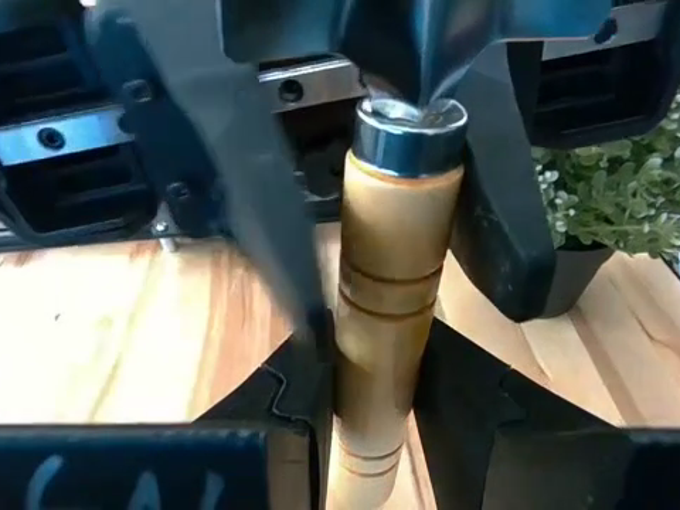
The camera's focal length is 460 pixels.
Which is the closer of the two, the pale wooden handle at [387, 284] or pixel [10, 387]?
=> pale wooden handle at [387, 284]
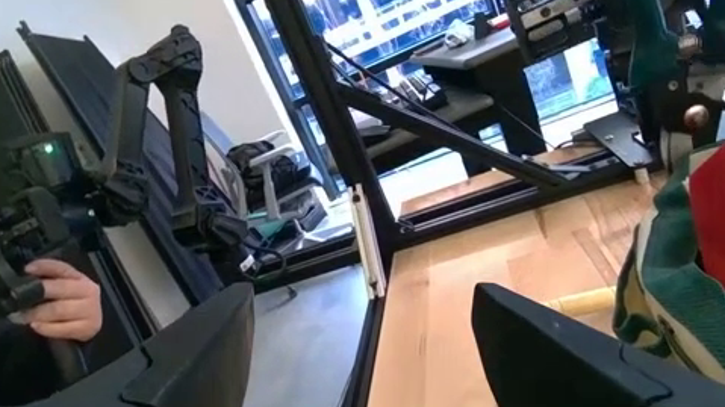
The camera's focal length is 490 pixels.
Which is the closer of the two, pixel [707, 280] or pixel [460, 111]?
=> pixel [707, 280]
